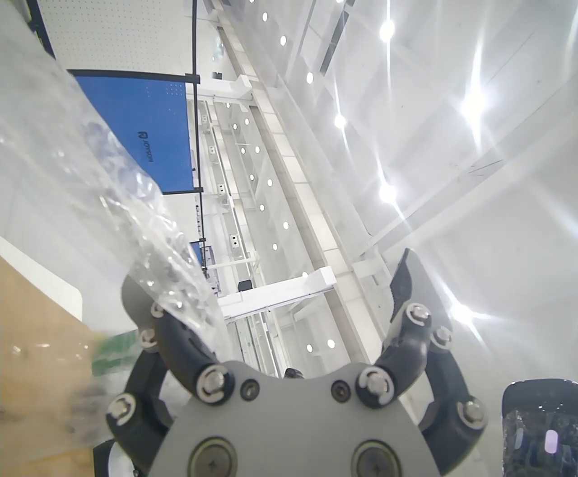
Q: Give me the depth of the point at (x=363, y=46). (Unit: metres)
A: 4.40 metres
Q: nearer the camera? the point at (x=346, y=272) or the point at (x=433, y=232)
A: the point at (x=433, y=232)
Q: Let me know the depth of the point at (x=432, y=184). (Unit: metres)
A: 3.92 metres
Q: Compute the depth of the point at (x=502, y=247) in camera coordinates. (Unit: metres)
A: 3.18 metres
